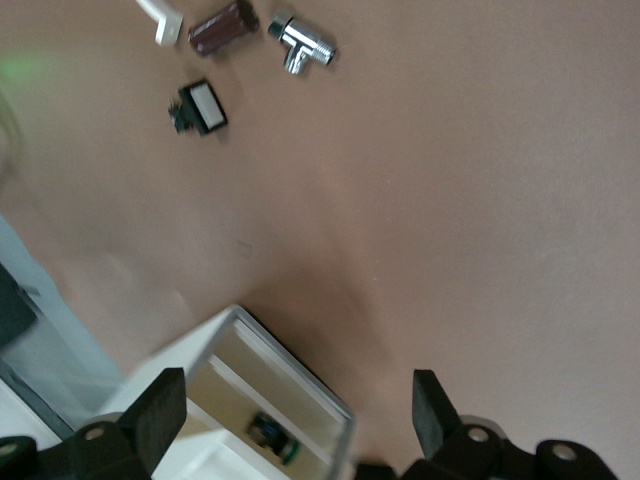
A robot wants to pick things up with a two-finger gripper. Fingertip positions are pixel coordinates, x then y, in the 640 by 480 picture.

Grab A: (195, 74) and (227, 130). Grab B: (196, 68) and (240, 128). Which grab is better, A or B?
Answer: A

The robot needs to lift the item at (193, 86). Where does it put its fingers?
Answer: [[177, 87], [228, 139]]

